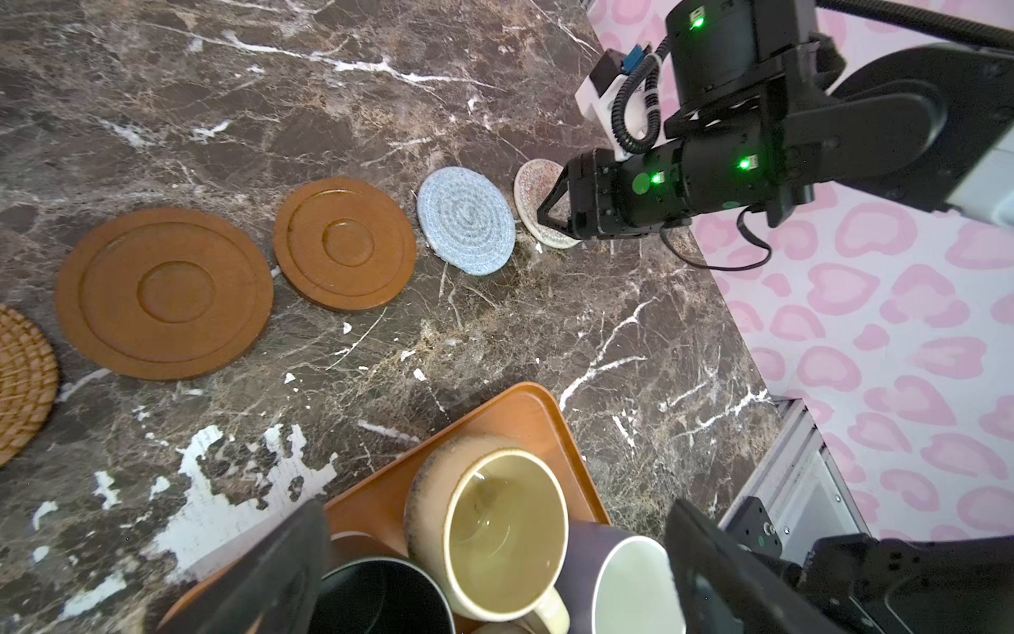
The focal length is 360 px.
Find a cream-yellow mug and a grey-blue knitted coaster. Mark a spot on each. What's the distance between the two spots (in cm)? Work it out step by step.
Cream-yellow mug: at (487, 505), depth ≈ 28.0 cm
Grey-blue knitted coaster: at (466, 218), depth ≈ 35.3 cm
Offset in the image plane ≈ 23.1 cm
Depth offset = 35.3 - 28.0 = 7.3 cm
Distance = √(offset in the image plane² + depth offset²) = √(23.1² + 7.3²) = 24.2 cm
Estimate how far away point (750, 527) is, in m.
0.426
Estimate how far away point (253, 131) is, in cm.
28.9
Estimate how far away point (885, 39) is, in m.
0.395
